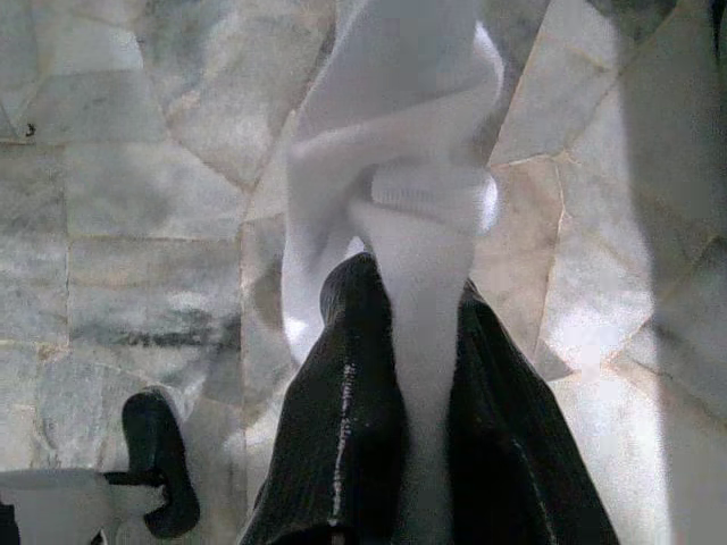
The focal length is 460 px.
From where this photo was taken, how far away is point (673, 519)? Reply in plain English.
=> Its depth is about 60.7 cm.
From where this photo was taken, how far away is the white garment at (397, 148)? Reply in plain English.
=> Its depth is about 8.3 cm.
From where this photo was taken, how far away is point (394, 136)? Reply in plain English.
=> Its depth is about 8.3 cm.
From where this photo was taken, how far away is point (109, 288)? Reply in plain English.
=> Its depth is about 69.3 cm.
From where this photo was taken, how far away is point (255, 327)? Reply in plain English.
=> Its depth is about 66.9 cm.
From where this photo was taken, how far away is point (389, 139)? Reply in plain English.
=> Its depth is about 8.4 cm.
